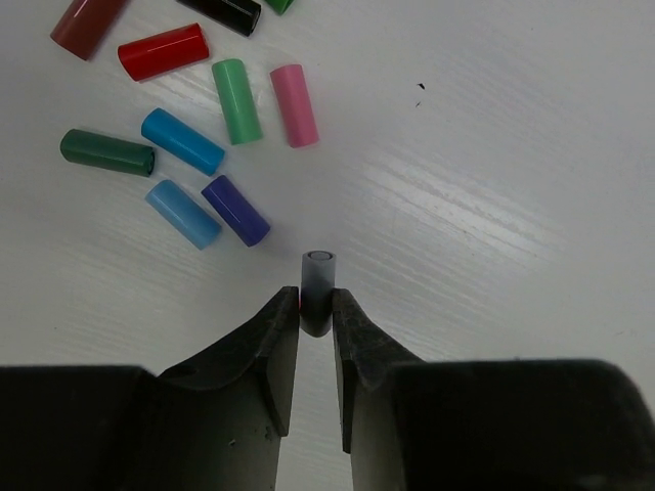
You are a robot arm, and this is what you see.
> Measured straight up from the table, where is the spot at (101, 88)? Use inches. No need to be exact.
approximately 0 inches
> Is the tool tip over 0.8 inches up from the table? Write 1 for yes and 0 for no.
1
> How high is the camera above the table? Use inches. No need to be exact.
approximately 7 inches
